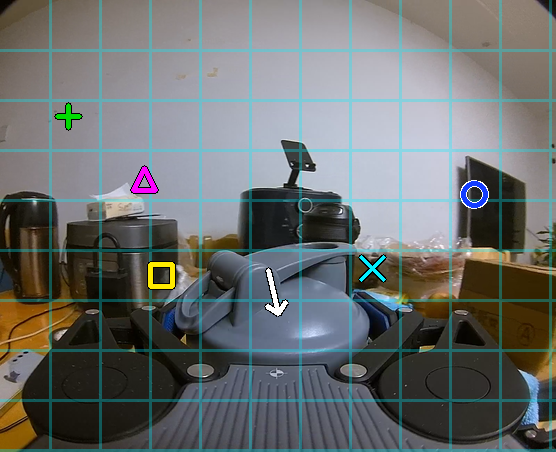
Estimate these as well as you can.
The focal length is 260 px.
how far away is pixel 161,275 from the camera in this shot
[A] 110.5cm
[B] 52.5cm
B
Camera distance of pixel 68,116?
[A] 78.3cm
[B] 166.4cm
A
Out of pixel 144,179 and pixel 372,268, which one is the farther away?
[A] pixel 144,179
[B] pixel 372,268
A
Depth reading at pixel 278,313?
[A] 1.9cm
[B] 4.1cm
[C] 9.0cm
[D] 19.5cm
C
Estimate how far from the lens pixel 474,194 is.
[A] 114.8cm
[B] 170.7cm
A
